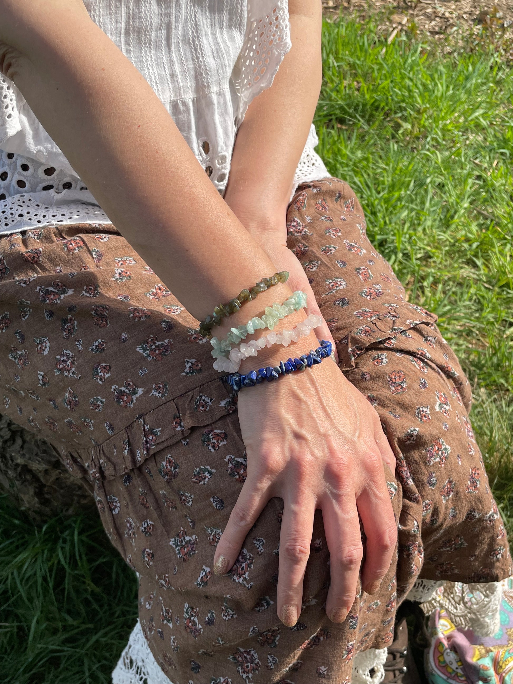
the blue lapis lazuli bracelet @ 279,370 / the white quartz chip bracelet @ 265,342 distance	19 mm.
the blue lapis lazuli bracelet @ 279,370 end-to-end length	62 mm.
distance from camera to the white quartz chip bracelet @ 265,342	545 mm.
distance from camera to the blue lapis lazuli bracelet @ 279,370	548 mm.
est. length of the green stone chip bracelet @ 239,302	62 mm.
